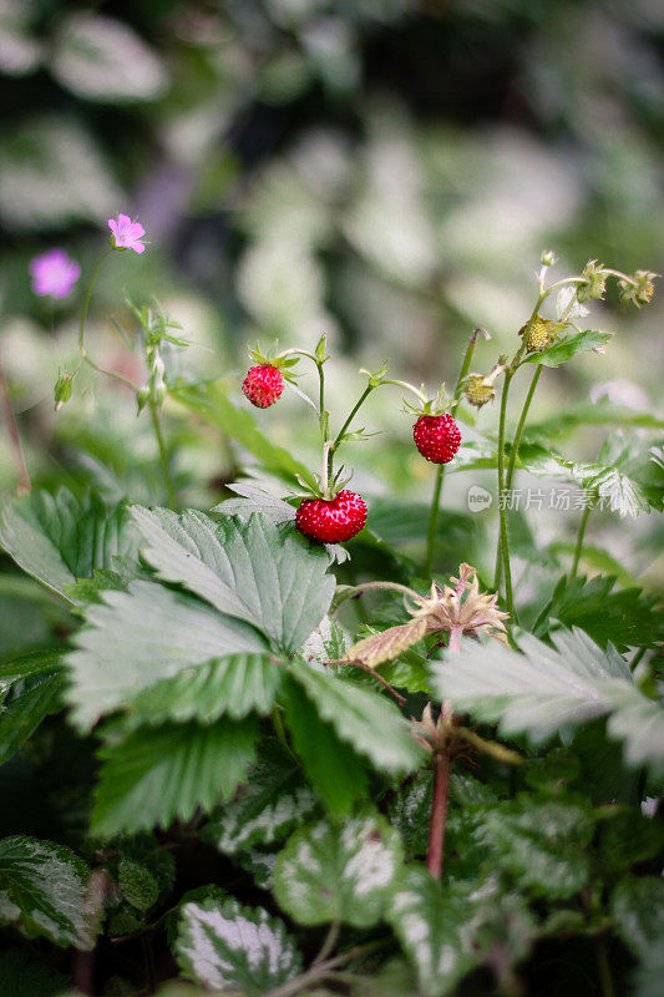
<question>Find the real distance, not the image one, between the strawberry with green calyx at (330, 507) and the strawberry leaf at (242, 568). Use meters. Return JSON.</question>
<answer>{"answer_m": 0.019}</answer>
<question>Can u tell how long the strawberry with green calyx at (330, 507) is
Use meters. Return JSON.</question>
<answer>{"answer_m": 0.018}</answer>
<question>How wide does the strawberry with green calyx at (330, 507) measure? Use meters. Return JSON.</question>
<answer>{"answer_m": 0.012}</answer>
